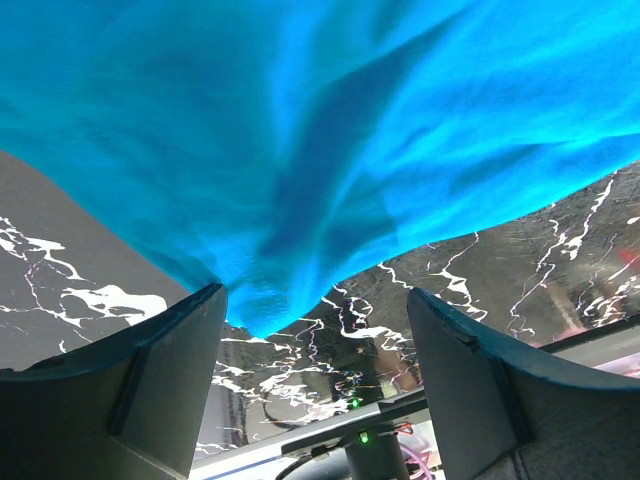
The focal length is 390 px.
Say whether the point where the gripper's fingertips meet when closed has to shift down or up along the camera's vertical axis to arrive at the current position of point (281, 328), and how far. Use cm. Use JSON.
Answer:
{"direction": "down", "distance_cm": 2.7}

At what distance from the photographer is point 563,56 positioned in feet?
0.371

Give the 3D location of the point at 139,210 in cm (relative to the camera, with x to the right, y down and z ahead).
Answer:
(-5.7, -1.0, 12.2)

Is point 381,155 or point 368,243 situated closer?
point 381,155

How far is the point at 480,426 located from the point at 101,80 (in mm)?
116

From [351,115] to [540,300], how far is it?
0.228 m

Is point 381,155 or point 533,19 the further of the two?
point 381,155

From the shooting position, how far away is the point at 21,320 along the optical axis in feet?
0.512

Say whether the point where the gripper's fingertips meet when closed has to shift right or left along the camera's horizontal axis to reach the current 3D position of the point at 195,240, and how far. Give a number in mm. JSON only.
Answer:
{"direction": "left", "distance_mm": 42}

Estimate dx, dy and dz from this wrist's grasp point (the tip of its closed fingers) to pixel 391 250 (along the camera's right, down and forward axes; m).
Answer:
(0.032, -0.016, 0.018)

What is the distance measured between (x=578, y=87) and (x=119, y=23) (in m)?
0.130

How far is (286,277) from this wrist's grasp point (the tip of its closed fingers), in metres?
0.016

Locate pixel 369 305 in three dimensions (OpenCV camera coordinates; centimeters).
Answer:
(2.7, 3.4, 21.6)

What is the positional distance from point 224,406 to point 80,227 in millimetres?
214

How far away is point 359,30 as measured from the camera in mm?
94

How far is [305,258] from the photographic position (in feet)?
0.498

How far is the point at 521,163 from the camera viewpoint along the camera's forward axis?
14.4 cm

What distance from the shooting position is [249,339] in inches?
8.43

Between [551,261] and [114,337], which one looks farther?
[551,261]

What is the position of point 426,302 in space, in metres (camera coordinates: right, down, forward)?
(0.034, 0.019, 0.127)

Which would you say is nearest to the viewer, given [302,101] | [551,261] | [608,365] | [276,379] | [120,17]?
[120,17]

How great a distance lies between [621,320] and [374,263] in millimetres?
334

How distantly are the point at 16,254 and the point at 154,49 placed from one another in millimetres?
88

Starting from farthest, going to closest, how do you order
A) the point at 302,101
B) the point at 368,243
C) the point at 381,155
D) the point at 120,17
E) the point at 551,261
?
the point at 551,261 > the point at 368,243 > the point at 381,155 > the point at 302,101 > the point at 120,17

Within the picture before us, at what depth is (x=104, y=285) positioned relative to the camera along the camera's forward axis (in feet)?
0.494

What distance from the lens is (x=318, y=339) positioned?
0.236 meters

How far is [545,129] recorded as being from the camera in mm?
132
